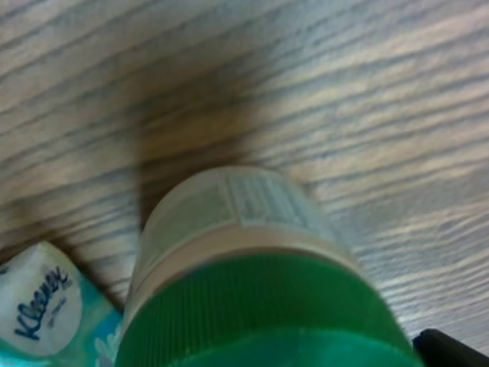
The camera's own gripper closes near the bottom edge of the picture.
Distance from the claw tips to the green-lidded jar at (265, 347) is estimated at 33 mm.
